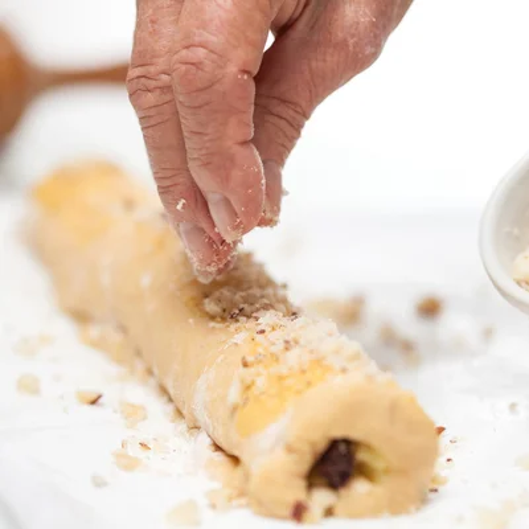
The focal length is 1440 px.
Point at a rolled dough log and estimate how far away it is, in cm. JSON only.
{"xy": [238, 357], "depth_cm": 38.0}
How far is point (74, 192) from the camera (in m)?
0.54
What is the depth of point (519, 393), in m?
0.45
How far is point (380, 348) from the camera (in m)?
0.49
